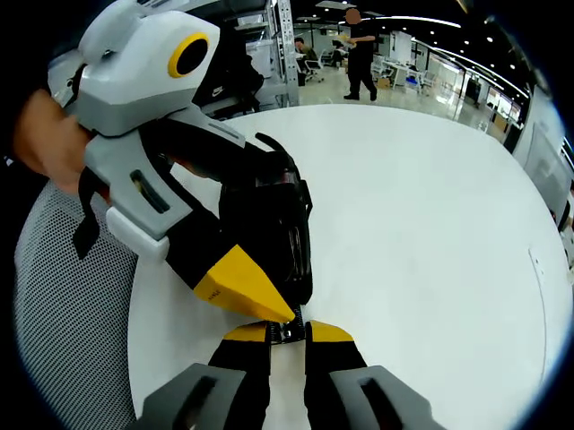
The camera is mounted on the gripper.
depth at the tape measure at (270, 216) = 8.5cm
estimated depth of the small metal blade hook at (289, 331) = 10.6cm
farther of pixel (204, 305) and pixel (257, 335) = Pixel (204, 305)
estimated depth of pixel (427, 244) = 15.1cm
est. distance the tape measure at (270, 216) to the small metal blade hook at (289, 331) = 7.3cm
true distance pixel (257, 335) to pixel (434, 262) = 16.5cm
